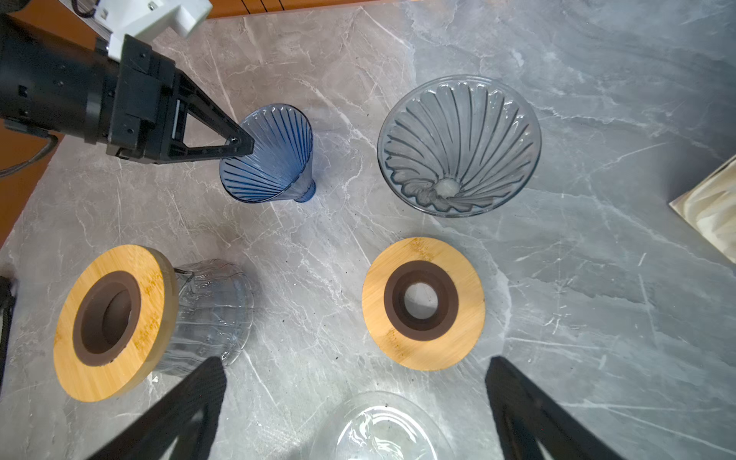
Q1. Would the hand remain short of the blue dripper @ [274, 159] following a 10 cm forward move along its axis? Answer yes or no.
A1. yes

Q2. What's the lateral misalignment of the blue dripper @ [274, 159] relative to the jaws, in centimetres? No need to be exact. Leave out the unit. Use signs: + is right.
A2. -9

